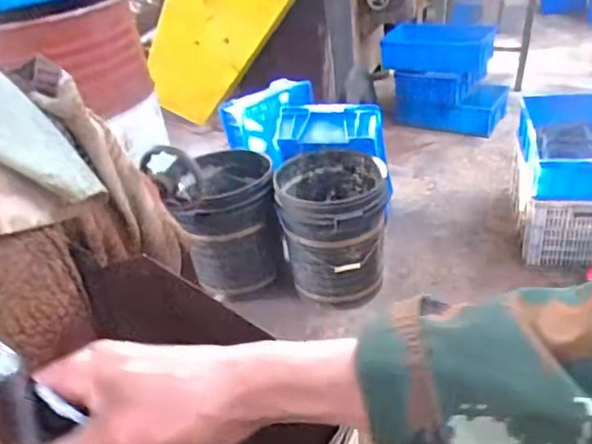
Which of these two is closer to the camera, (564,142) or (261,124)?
(564,142)

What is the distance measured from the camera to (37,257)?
538mm

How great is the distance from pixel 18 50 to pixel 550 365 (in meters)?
1.816

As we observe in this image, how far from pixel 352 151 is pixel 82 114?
4.666 ft

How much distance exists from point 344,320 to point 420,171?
1.151 meters

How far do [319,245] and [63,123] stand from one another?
123.6cm

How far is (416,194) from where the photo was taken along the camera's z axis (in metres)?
2.673

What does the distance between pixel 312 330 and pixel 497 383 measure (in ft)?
5.398

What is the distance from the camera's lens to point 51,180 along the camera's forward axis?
528 mm

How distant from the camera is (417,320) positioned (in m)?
0.292

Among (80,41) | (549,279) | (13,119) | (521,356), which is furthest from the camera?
(549,279)

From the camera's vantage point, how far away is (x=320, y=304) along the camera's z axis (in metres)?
1.973

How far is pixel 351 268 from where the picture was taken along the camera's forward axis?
182.7 centimetres

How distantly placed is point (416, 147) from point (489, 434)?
2.680 m

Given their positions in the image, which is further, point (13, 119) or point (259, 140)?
point (259, 140)

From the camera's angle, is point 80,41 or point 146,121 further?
point 146,121

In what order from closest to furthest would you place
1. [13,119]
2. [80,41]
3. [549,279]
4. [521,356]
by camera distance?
[521,356] < [13,119] < [80,41] < [549,279]

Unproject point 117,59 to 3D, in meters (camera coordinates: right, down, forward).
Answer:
(-0.590, -0.538, 1.882)

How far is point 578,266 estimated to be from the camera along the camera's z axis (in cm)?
194.4

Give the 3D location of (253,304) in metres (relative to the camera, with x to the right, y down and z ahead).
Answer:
(-0.150, 0.293, 1.996)

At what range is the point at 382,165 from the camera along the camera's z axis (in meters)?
1.939

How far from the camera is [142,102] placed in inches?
78.12

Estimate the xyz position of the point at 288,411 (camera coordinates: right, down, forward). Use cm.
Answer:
(-0.4, 10.0, 29.3)
